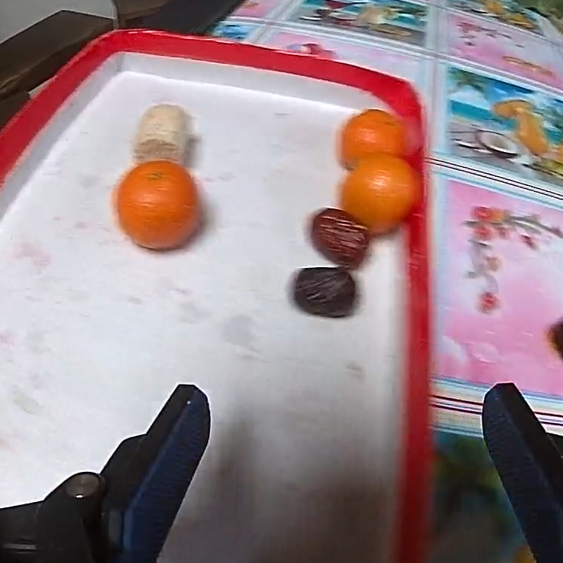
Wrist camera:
<question>Look at the red-rimmed white tray at (27, 340): is the dark wrinkled dried date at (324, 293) to its left or its right in the photo?
Options: left | right</question>
<answer>right</answer>
<question>Compared with 1 centimetre, is the dark wrinkled dried date narrower?
Options: No | Yes</question>
<answer>No</answer>
